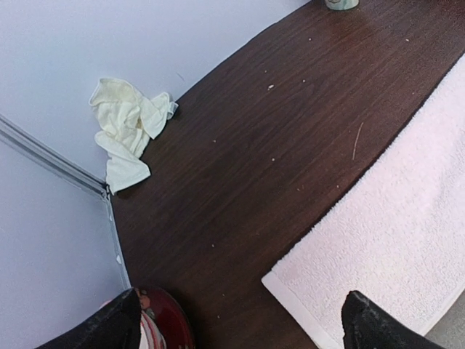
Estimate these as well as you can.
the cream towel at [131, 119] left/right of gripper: Left.
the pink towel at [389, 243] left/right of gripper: Right.
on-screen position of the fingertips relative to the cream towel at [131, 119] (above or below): Below.
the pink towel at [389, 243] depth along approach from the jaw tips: 9 centimetres.
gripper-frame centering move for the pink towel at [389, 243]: Right: 14 centimetres / down: 5 centimetres.
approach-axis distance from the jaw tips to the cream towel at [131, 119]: 37 centimetres.
